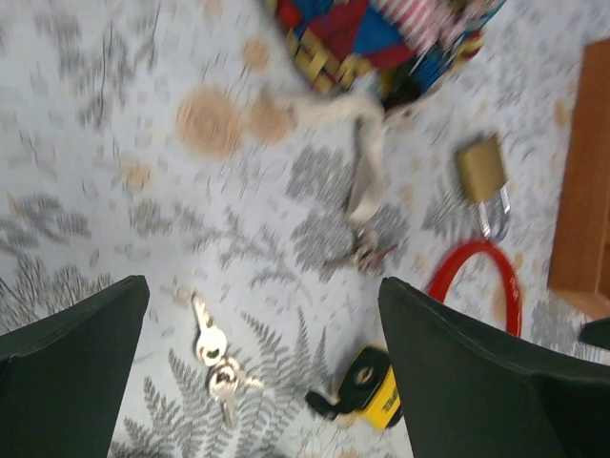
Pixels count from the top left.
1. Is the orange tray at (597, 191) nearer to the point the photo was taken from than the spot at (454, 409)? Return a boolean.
false
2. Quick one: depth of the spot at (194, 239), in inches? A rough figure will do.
9in
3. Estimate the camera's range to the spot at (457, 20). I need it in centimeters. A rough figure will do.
30cm
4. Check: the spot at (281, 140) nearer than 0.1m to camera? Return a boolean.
false
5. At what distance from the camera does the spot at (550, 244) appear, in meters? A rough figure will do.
0.53m
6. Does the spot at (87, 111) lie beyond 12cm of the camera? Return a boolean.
true
